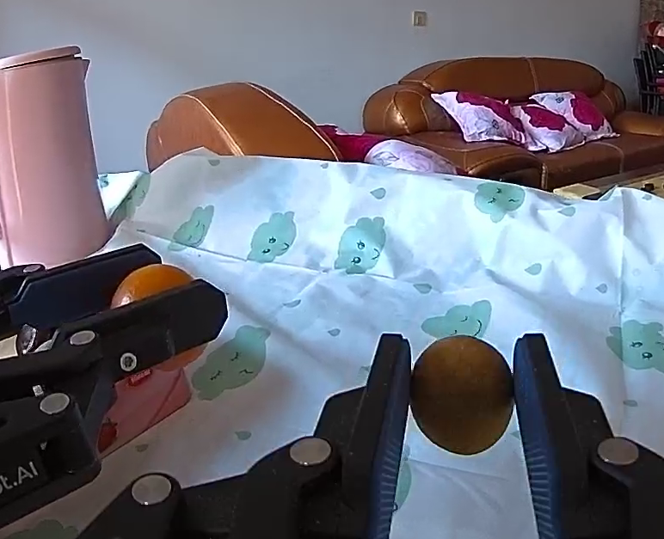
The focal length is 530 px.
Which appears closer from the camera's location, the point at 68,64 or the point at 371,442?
the point at 371,442

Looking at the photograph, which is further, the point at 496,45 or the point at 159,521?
the point at 496,45

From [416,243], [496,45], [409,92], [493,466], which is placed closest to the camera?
[493,466]

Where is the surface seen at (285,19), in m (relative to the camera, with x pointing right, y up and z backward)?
(-0.284, 1.256, -2.490)

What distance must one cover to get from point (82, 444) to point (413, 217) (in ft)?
1.25

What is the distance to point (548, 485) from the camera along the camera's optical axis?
0.07 m

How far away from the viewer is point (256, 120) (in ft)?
4.73

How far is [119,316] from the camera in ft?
0.43

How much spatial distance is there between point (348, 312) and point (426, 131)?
2.31 m

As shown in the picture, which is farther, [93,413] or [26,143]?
[26,143]

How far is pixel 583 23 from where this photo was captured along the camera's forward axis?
334.8 cm

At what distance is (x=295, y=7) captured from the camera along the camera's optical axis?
8.176 ft

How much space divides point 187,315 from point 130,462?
0.478 ft

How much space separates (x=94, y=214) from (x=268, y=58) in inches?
87.91

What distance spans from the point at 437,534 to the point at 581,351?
0.494 ft

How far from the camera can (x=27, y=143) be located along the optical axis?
17.99 inches

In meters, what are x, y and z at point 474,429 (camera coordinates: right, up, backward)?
(0.032, -0.038, -0.116)

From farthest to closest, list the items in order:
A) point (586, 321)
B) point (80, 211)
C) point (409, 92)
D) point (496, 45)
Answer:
point (496, 45) > point (409, 92) > point (80, 211) > point (586, 321)

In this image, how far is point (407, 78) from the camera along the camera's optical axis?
2823 mm

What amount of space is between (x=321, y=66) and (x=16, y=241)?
2.43 metres

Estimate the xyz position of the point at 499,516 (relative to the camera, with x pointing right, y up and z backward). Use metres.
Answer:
(0.064, -0.106, -0.197)

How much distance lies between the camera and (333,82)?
107.16 inches

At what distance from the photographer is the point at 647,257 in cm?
34.3
